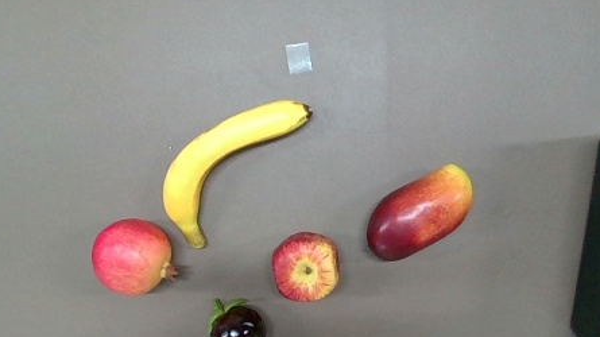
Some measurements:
**If you stood beside the camera facing the same way as the lens, which side is the oblong red-yellow mango-like fruit at (429, 208) on, left or right?**
right

**If the photo is cropped starting at the lower edge, would the dark purple round fruit at (237, 329) be removed before the banana?**
yes

**Reading the photo as a north-up map, which of the banana or the oblong red-yellow mango-like fruit at (429, 208) would you reach first when walking in from its northern edge?**
the banana

**Shifting my gaze from the oblong red-yellow mango-like fruit at (429, 208) to the banana in this shot, do my eyes move left or right?**
left

